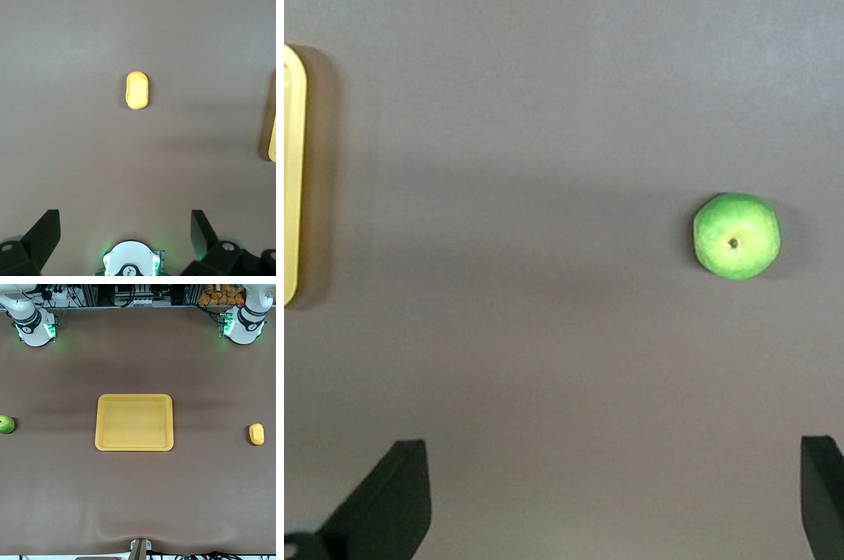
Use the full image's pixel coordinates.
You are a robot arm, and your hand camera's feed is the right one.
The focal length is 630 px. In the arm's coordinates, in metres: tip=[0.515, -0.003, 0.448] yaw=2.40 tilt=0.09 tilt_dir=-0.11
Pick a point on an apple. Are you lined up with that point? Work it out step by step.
Apple: at (738, 234)
Going straight down, the gripper lands at: (673, 203)
Gap right in the image ≈ 0.057 m
Gap up in the image ≈ -0.018 m
Image right, in the arm's axes = (cos(yaw), sin(yaw)) = (cos(2.40), sin(2.40)) = (-0.737, 0.675)
Image up, in the arm's axes = (-sin(yaw), cos(yaw)) = (-0.675, -0.737)
Move = gap right * image right + gap up * image up = 0.057 * (-0.737, 0.675) + (-0.018) * (-0.675, -0.737) = (-0.030, 0.052) m
Goal = tip + move = (0.515, -0.003) + (-0.030, 0.052) = (0.485, 0.049) m
Length of the move = sqrt((-0.030)^2 + 0.052^2) = 0.060 m
Lined up (within 0.02 m)? 0.060 >= 0.02, so no
